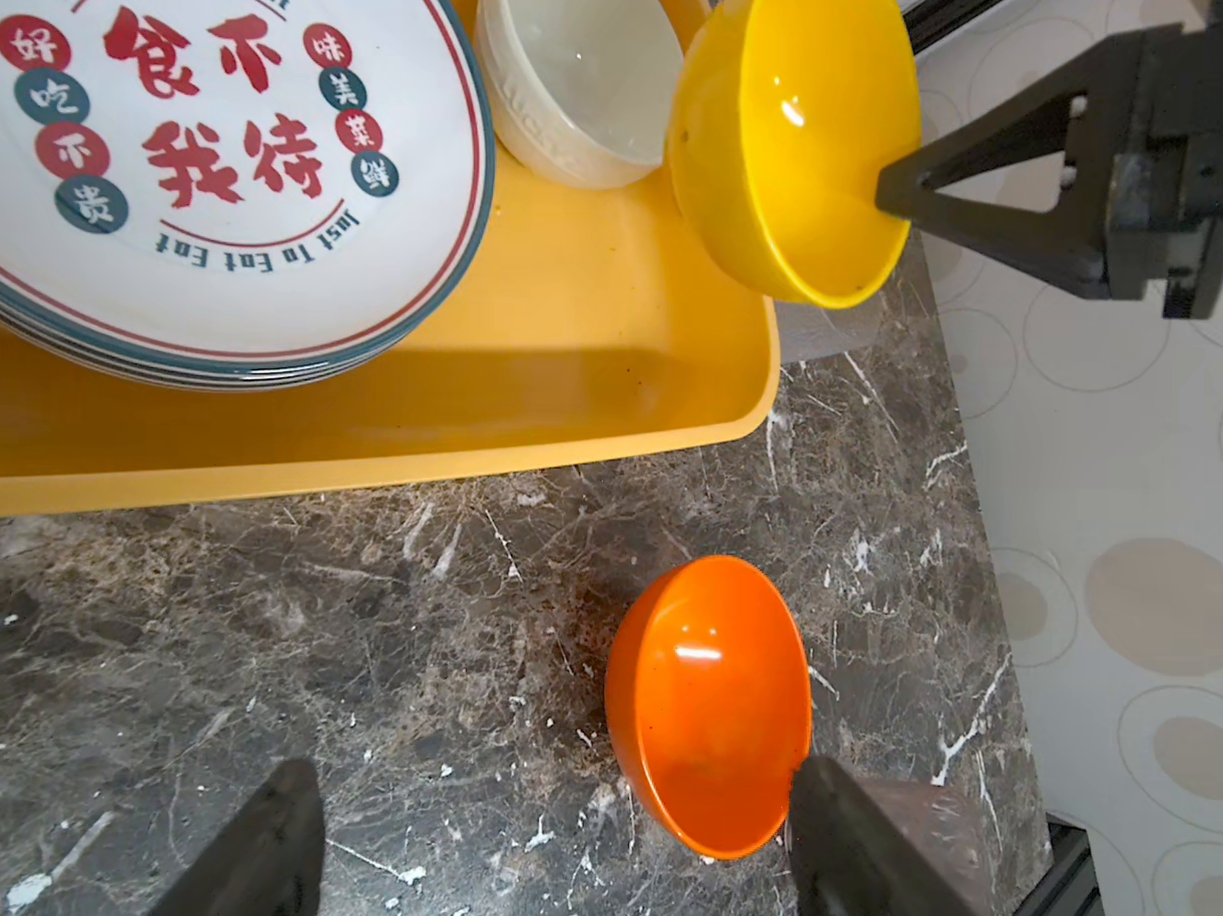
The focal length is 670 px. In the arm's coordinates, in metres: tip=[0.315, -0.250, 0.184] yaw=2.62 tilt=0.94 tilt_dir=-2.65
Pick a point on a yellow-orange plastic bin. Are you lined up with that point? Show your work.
Yellow-orange plastic bin: at (599, 347)
Going straight down, the gripper lands at: (241, 707)
Offset right in the picture ≈ 0.154 m
Offset up in the picture ≈ 0.157 m
Picture right, in the arm's axes = (cos(yaw), sin(yaw)) = (cos(2.62), sin(2.62)) = (-0.867, 0.498)
Picture up, in the arm's axes = (-sin(yaw), cos(yaw)) = (-0.498, -0.867)
Move = offset right * picture right + offset up * picture up = 0.154 * (-0.867, 0.498) + 0.157 * (-0.498, -0.867) = (-0.212, -0.059) m
Target = tip + move = (0.315, -0.250) + (-0.212, -0.059) = (0.103, -0.309) m
Distance to move = sqrt((-0.212)^2 + (-0.059)^2) = 0.220 m
Lined up (within 0.02 m)? 0.220 >= 0.02, so no
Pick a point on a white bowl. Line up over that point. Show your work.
White bowl: at (579, 51)
Going straight down, the gripper lands at: (241, 707)
Offset right in the picture ≈ 0.123 m
Offset up in the picture ≈ 0.299 m
Picture right, in the arm's axes = (cos(yaw), sin(yaw)) = (cos(2.62), sin(2.62)) = (-0.867, 0.498)
Picture up, in the arm's axes = (-sin(yaw), cos(yaw)) = (-0.498, -0.867)
Move = offset right * picture right + offset up * picture up = 0.123 * (-0.867, 0.498) + 0.299 * (-0.498, -0.867) = (-0.256, -0.198) m
Target = tip + move = (0.315, -0.250) + (-0.256, -0.198) = (0.059, -0.448) m
Distance to move = sqrt((-0.256)^2 + (-0.198)^2) = 0.324 m
Lined up before the move (within 0.02 m)? 0.324 >= 0.02, so no
